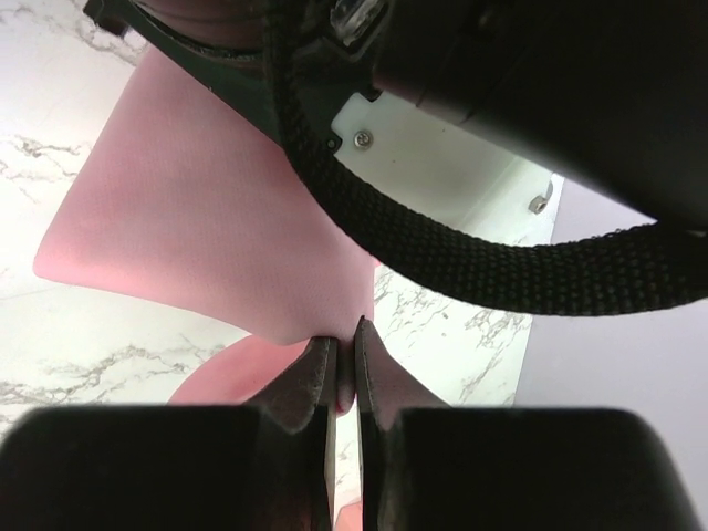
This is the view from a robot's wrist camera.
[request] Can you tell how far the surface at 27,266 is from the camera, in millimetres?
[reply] about 248 mm
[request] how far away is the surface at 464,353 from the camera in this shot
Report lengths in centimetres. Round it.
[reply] about 53 cm
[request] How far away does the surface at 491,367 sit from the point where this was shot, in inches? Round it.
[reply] about 23 in
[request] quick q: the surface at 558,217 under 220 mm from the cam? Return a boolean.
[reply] false
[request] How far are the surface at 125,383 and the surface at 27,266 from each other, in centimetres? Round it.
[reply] about 11 cm
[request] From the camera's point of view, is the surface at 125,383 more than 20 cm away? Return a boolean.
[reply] true
